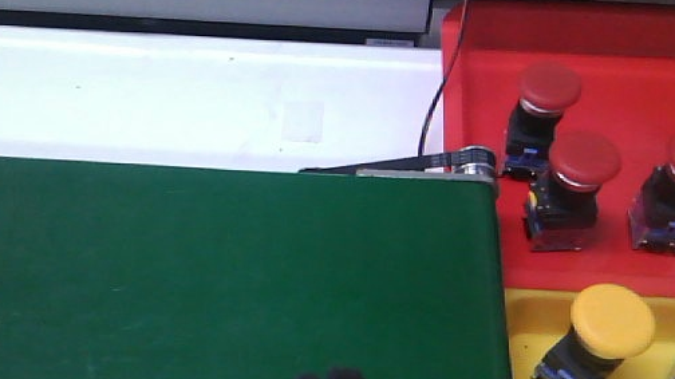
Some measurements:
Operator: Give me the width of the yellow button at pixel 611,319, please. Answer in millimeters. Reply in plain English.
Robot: The physical width of the yellow button at pixel 611,319 comes out to 37 mm.
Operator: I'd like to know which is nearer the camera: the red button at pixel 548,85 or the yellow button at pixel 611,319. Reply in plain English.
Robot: Of the yellow button at pixel 611,319 and the red button at pixel 548,85, the one nearer the lens is the yellow button.
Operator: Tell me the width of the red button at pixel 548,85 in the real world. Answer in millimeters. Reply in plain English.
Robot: A grasp on the red button at pixel 548,85 requires a jaw opening of about 35 mm.
